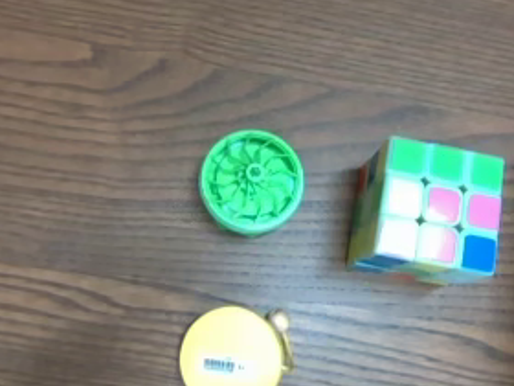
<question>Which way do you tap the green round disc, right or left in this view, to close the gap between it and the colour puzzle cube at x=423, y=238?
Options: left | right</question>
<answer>right</answer>
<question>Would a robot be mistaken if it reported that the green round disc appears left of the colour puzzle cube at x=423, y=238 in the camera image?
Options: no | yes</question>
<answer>no</answer>
